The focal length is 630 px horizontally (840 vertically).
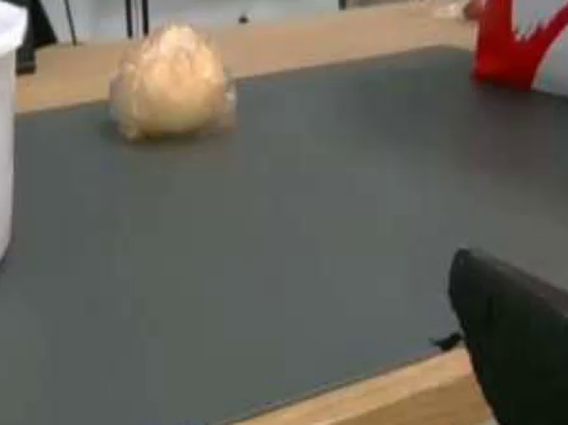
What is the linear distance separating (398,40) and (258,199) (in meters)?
0.452

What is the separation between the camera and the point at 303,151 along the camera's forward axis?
48.2cm

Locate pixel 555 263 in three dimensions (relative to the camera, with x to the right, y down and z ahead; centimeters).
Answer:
(14.1, 2.1, 36.3)

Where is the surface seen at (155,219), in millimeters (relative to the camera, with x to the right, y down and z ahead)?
(-79, 3, 379)

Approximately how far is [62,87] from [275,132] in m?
0.251

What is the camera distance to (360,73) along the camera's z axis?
26.58 inches

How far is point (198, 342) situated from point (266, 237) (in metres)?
0.095

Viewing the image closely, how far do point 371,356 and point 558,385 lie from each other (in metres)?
0.186

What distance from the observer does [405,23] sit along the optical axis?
35.71 inches

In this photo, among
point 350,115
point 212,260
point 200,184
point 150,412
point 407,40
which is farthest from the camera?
point 407,40

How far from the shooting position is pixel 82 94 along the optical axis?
23.93 inches

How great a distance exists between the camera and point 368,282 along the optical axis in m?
0.335

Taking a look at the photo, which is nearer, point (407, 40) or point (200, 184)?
point (200, 184)

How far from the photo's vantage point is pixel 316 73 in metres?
0.675

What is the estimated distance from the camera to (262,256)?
0.350 m

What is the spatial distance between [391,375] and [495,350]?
0.531 feet

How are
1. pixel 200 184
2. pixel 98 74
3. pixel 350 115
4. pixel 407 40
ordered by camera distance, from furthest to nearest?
1. pixel 407 40
2. pixel 98 74
3. pixel 350 115
4. pixel 200 184

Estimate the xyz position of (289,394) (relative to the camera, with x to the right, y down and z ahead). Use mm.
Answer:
(2, 57, 261)

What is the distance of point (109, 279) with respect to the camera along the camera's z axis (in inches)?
12.61

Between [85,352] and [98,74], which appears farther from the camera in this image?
[98,74]

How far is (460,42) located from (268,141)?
38.8 centimetres

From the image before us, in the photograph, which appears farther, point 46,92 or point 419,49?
point 419,49

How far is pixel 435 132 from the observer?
1.725 feet
